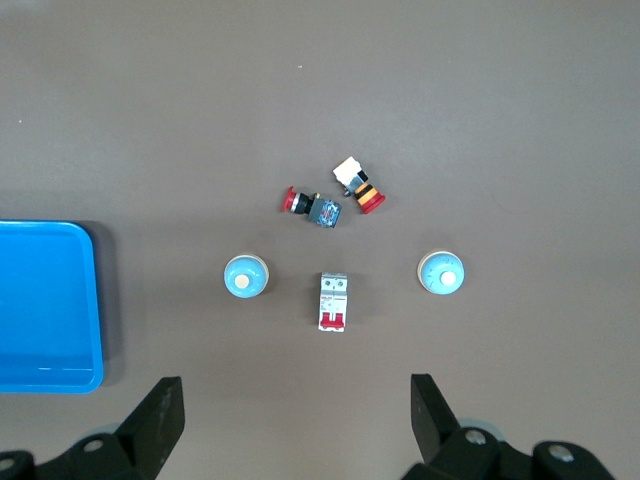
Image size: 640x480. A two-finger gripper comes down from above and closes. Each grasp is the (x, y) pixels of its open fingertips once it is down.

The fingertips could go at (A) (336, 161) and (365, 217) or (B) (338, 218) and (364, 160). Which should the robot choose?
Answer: A

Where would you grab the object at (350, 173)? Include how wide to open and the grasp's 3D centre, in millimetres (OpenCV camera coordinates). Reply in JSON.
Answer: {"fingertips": [[341, 198], [373, 173]], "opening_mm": 56, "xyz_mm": [49, -78, 546]}

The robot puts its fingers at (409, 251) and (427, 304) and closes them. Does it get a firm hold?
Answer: No

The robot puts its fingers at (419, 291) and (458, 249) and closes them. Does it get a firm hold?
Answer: Yes

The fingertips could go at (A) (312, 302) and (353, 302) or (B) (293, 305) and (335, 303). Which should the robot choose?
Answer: A

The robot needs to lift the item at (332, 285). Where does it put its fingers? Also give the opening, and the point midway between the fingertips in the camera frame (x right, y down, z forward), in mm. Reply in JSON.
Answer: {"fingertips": [[313, 301], [352, 303]], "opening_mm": 55, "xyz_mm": [15, 85, 541]}

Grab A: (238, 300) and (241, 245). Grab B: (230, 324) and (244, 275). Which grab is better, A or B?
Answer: A

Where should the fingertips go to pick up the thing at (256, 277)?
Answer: [[225, 256], [269, 291]]

